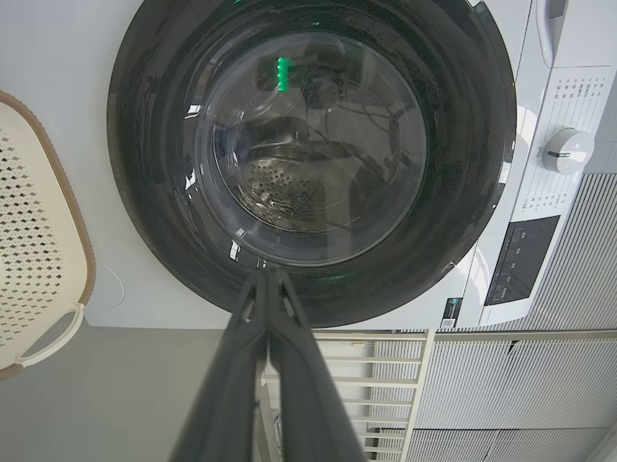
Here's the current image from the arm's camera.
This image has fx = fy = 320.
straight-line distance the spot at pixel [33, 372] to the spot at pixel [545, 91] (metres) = 0.76
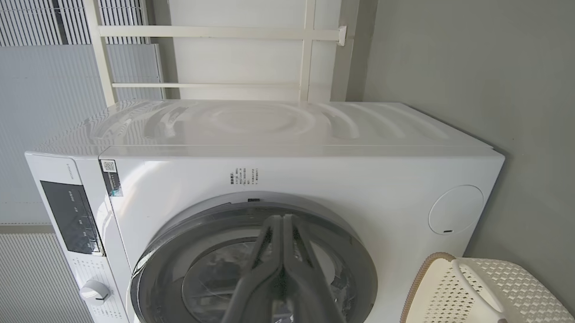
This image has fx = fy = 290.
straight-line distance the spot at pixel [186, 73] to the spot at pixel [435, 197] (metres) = 0.92
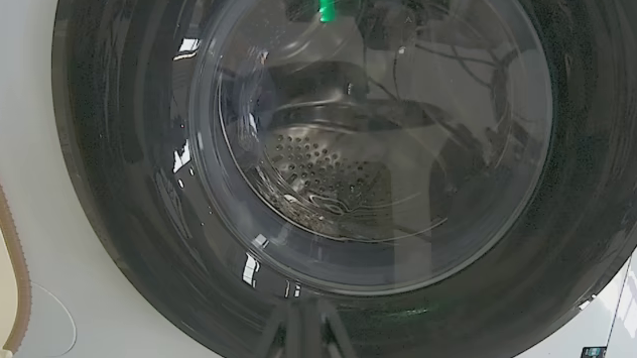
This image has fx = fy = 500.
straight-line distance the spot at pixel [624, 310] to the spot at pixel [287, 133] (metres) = 0.33
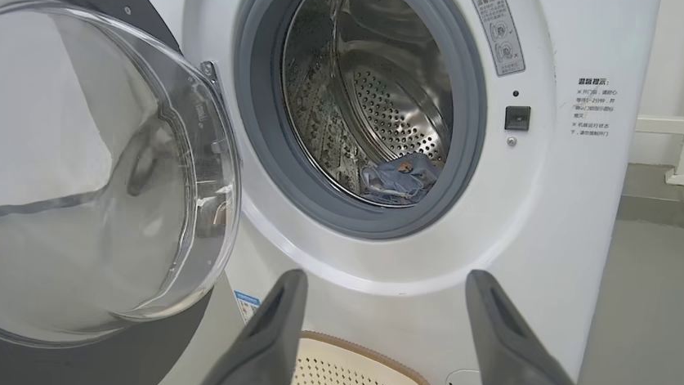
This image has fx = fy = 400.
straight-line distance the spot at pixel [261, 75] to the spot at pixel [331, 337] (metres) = 0.36
